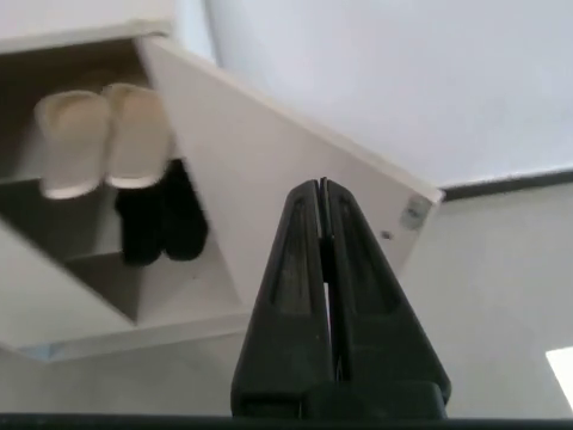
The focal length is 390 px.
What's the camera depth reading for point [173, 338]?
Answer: 1.095 m, roughly.
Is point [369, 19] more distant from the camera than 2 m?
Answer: No.
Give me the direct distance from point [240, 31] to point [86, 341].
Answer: I get 0.932 m.
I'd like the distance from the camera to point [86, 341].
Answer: Roughly 1.109 m.
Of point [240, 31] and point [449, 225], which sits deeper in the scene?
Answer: I'd go with point [449, 225].
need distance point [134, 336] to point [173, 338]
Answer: Roughly 0.114 m in a straight line.
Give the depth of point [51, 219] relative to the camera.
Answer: That's 0.856 m.
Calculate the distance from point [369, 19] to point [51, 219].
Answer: Around 0.772 m, point to point.
